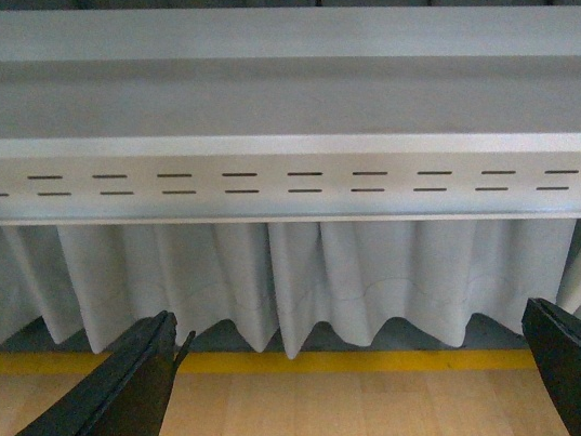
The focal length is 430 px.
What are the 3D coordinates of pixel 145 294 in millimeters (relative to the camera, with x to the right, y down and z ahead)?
(-260, 138, 776)

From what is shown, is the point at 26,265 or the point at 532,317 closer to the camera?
the point at 532,317

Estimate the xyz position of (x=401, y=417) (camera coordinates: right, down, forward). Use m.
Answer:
(0.191, 0.341, 0.730)

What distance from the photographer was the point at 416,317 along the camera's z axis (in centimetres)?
74.2

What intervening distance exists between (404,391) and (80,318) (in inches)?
24.81

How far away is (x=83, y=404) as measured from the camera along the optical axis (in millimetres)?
70

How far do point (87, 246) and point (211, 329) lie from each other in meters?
0.294

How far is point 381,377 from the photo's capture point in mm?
801

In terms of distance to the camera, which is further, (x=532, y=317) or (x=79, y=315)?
(x=79, y=315)

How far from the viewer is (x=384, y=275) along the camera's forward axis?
0.759 metres

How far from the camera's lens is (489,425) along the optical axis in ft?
2.336

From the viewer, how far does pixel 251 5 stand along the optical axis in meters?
0.566

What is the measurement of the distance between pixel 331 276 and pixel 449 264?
196 millimetres

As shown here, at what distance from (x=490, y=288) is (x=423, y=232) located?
19.5 centimetres

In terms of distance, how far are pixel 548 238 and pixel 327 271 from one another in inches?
13.90

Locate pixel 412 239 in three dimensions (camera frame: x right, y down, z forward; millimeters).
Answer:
(206, 36, 723)

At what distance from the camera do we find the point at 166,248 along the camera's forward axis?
2.340 ft

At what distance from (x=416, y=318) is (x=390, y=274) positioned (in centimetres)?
8.7

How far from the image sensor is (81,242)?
27.12 inches

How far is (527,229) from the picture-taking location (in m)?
0.671
